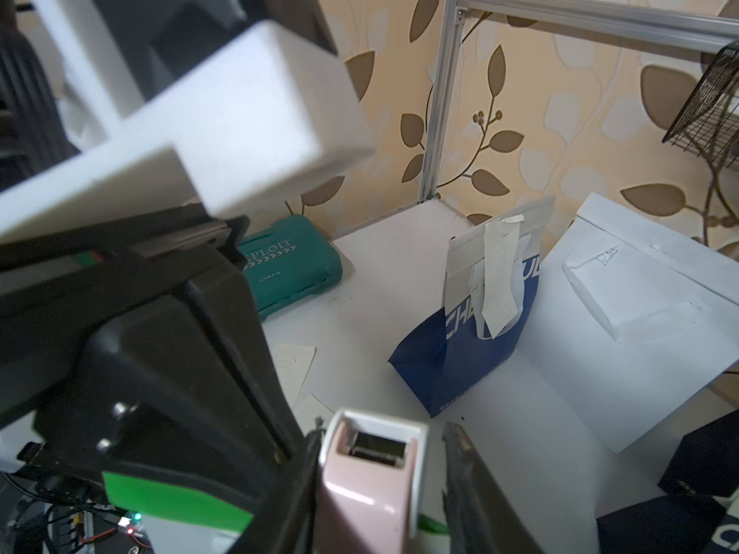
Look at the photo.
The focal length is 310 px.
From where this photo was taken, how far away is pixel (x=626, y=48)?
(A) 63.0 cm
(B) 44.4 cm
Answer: (B)
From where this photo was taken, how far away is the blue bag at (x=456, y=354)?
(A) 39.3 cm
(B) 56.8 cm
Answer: (A)
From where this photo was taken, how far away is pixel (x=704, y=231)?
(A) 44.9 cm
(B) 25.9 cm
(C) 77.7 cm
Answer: (A)
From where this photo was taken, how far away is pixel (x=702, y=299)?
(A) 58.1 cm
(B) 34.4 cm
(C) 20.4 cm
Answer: (B)
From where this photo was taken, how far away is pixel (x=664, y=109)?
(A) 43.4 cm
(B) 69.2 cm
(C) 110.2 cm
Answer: (A)
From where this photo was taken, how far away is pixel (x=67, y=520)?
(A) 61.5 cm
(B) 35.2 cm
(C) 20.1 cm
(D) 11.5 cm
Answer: (B)
